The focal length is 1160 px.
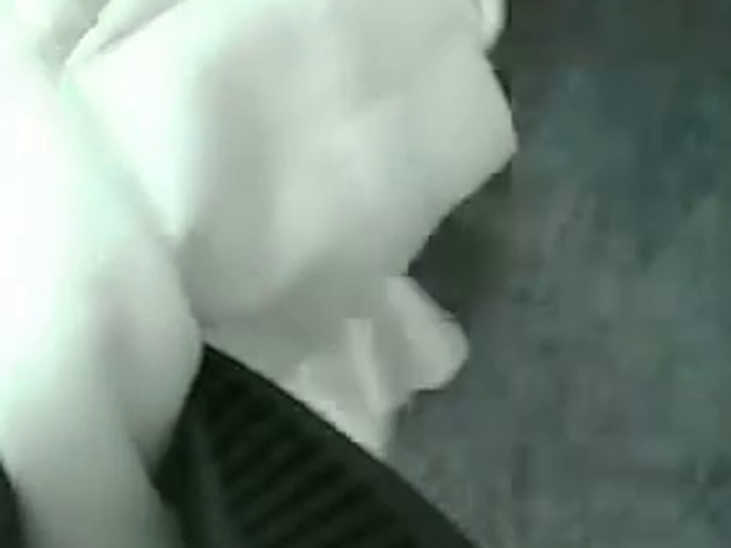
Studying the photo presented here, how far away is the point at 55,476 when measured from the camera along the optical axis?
11.6 cm

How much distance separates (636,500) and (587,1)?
11.6cm

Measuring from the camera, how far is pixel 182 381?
0.12m

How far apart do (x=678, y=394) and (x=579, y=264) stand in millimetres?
35

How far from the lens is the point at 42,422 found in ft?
0.37

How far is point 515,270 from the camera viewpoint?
289 mm

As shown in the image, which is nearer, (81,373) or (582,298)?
(81,373)

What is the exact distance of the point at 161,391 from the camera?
0.12 metres

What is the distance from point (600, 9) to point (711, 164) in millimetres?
44

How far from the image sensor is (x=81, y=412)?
115 millimetres

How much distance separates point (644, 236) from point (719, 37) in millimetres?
49

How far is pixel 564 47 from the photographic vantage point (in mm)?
286

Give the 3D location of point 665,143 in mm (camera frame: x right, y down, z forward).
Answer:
(68, -31, 283)

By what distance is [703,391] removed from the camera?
0.930 ft

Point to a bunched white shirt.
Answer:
(207, 104)

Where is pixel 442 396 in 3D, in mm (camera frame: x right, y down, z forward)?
(18, 29, 293)
